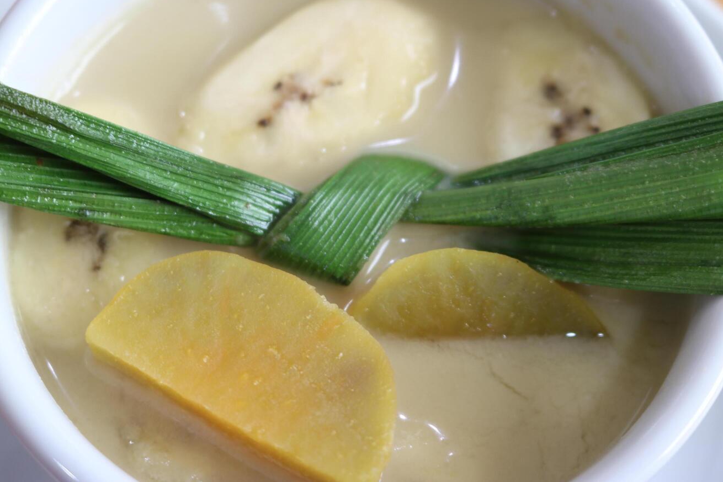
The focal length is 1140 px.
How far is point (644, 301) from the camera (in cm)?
16.8
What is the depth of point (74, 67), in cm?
18.8
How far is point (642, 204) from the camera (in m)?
0.155
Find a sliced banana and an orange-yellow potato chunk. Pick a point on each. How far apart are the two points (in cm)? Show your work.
Sliced banana: pixel (315, 85), depth ≈ 18.4 cm
Orange-yellow potato chunk: pixel (471, 300), depth ≈ 16.2 cm
Difference in the image plane ≈ 4.0 cm
Depth difference = 18.4 - 16.2 = 2.2 cm
Total distance = √(difference in the image plane² + depth difference²) = √(4.0² + 2.2²) = 4.6 cm
